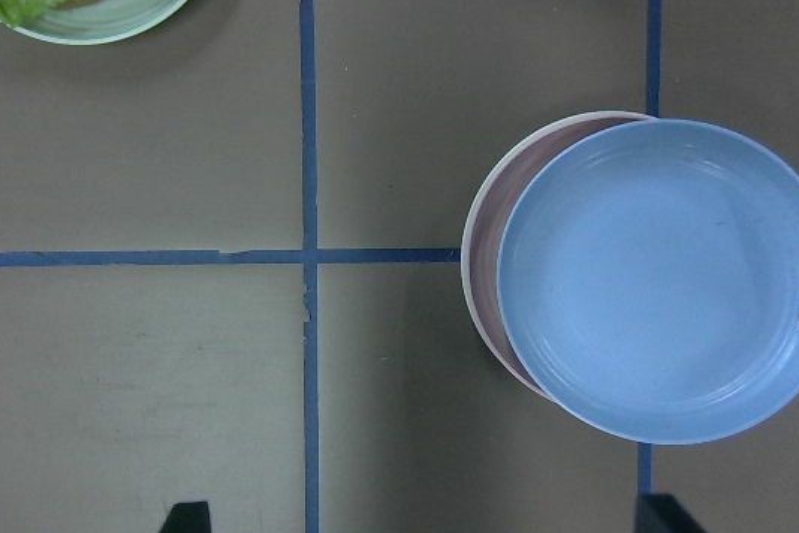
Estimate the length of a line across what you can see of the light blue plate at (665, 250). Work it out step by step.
Actual size ≈ 19.8 cm
Edges: (650, 440), (683, 122)
Apparent size = √((683 − 650)² + (440 − 122)²) = 320 px
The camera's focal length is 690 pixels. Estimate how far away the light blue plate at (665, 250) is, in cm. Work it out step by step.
Distance from the camera = focal length × actual size ÷ apparent size = 690 × 19.8 ÷ 320 = 42.7 cm
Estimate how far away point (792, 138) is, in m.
0.493
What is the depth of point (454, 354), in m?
0.500
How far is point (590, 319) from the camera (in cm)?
45.4
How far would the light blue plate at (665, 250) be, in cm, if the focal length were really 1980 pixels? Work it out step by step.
Distance from the camera = focal length × actual size ÷ apparent size = 1980 × 19.8 ÷ 320 = 122.5 cm
